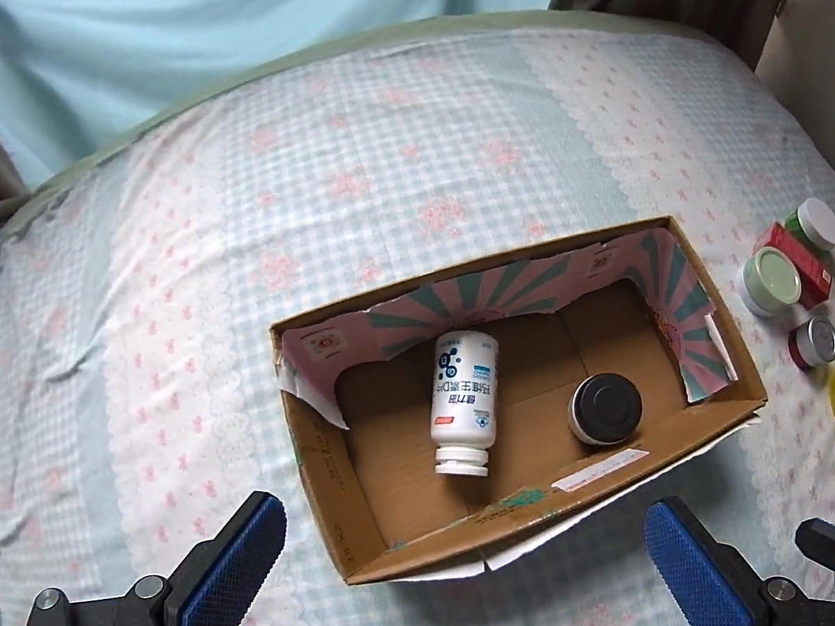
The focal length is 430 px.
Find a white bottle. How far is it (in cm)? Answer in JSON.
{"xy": [465, 375], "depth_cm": 30.8}
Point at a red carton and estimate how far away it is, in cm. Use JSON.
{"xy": [816, 281], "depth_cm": 35.8}
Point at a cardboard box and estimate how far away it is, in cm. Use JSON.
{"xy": [388, 516], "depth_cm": 32.1}
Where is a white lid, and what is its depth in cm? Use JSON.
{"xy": [820, 224], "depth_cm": 36.4}
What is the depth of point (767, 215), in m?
0.422
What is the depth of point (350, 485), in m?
0.295
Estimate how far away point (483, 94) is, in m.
0.452
